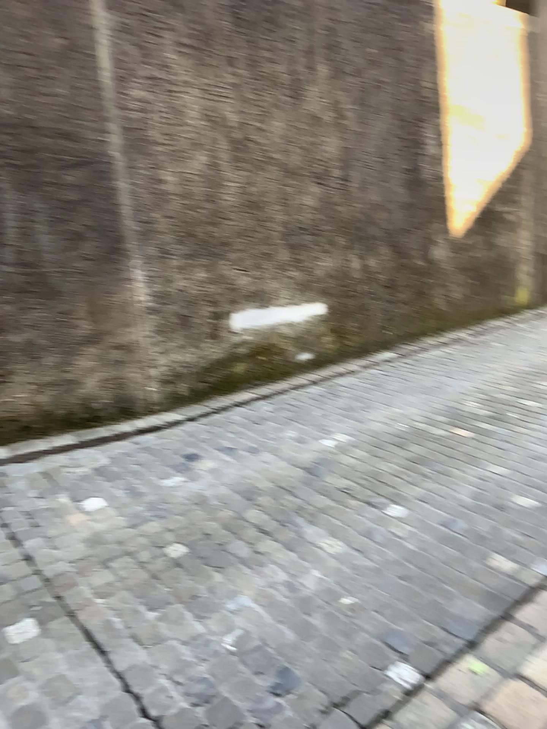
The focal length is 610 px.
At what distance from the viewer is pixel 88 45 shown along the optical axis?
122 inches

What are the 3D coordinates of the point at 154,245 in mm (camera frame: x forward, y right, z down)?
(3492, -695, -676)

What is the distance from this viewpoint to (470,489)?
9.29 feet

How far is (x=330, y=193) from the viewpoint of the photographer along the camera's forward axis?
452 centimetres

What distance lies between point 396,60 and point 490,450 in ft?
11.2

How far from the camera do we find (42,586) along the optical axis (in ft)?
6.94

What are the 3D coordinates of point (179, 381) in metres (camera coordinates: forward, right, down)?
(3.73, -0.58, 0.12)

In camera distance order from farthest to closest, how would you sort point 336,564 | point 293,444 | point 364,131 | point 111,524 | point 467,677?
point 364,131 → point 293,444 → point 111,524 → point 336,564 → point 467,677

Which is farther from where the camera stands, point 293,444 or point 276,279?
point 276,279

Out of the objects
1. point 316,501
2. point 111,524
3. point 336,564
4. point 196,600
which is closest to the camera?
point 196,600

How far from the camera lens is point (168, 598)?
2.06 metres

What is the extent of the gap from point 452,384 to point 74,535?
9.53ft

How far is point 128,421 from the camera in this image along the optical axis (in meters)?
3.51

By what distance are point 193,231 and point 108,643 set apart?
2.46 m

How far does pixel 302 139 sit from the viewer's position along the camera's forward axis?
4246 millimetres

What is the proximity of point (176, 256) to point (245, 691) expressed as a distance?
2.52 metres

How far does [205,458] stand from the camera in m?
3.11

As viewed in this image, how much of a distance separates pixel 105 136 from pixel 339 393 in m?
2.18

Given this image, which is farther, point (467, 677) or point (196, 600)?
point (196, 600)

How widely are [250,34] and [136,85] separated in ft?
3.14

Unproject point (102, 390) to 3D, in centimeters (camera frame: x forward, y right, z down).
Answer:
(341, -97, 16)

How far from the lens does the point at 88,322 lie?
331cm

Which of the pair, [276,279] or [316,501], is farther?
[276,279]
